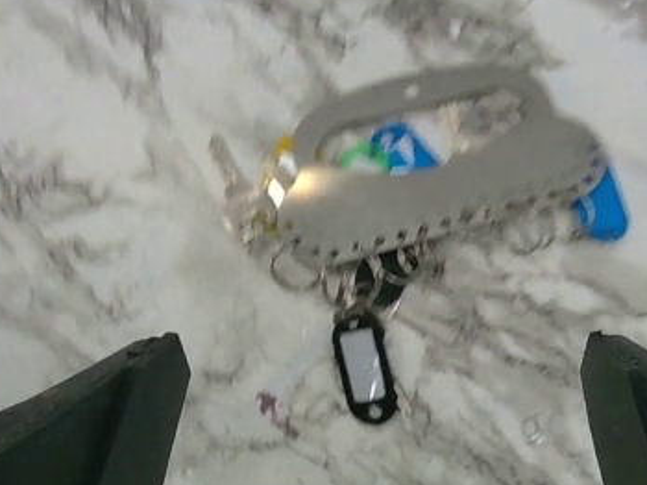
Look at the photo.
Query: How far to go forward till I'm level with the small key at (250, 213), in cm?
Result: I'd say 15.0 cm.
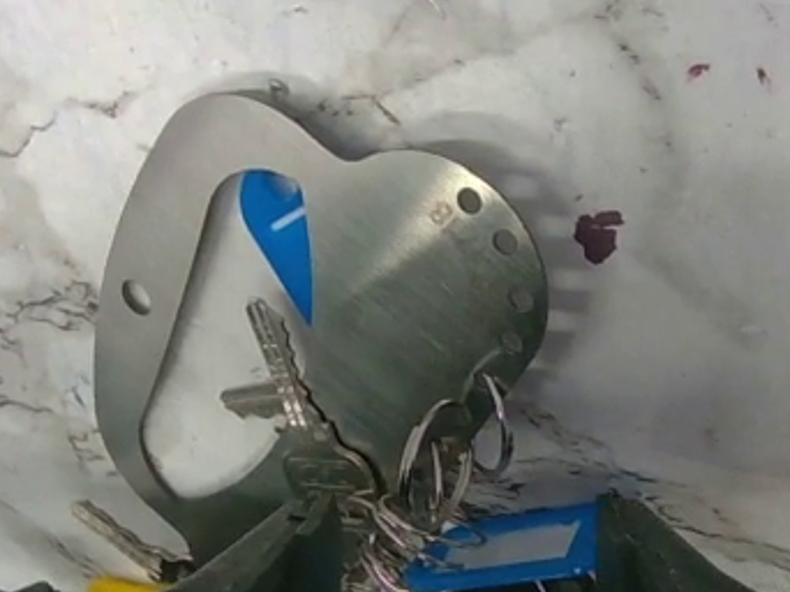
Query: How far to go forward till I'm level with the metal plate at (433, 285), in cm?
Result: I'd say 3.4 cm.
